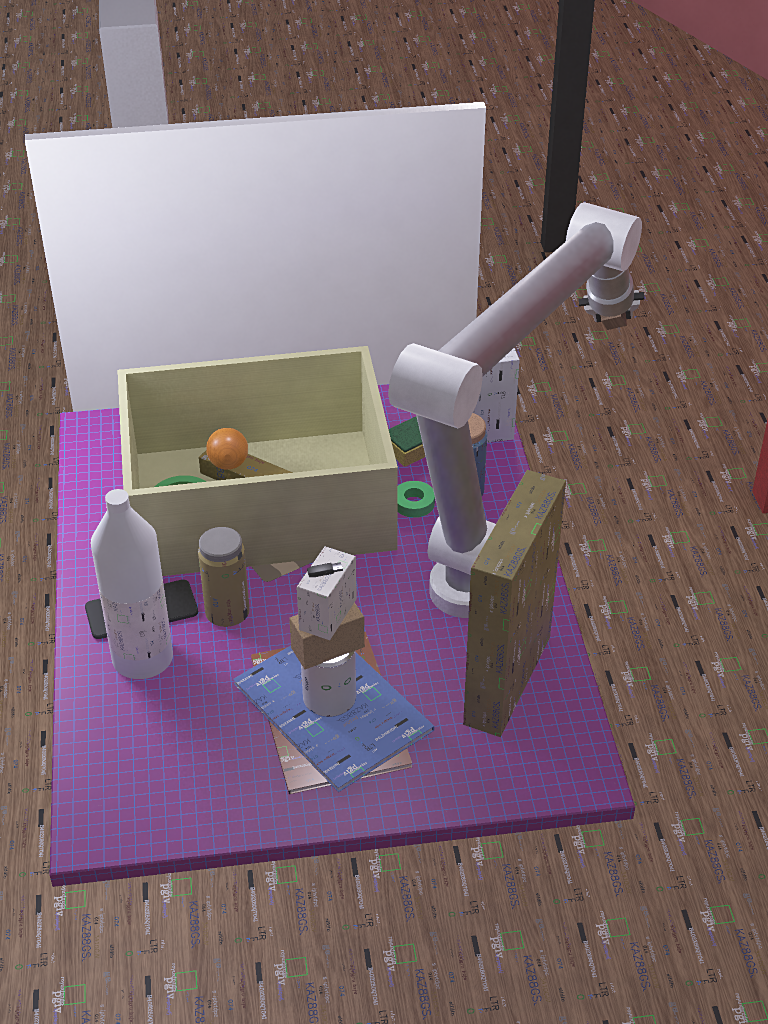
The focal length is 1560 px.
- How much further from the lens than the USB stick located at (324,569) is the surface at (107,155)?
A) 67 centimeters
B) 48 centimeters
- A
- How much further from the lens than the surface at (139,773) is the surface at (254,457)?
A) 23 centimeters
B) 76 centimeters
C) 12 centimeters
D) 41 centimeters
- D
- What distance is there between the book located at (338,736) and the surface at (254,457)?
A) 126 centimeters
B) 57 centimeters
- B
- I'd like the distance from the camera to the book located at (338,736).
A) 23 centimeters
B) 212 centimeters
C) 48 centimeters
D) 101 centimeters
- B
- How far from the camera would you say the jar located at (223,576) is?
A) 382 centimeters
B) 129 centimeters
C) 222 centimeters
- C
